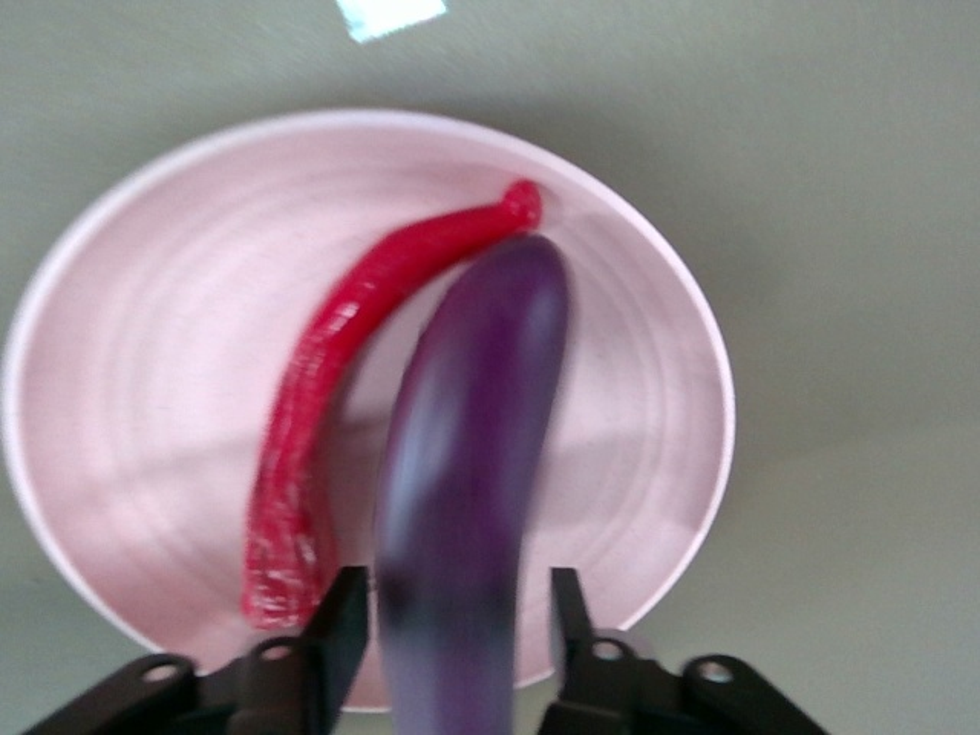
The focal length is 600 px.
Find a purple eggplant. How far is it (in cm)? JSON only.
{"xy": [475, 401], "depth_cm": 14.2}
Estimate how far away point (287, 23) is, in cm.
14.2
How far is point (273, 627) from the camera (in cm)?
19.6
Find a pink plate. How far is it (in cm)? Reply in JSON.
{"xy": [158, 322], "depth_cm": 16.1}
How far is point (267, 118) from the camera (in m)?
0.152
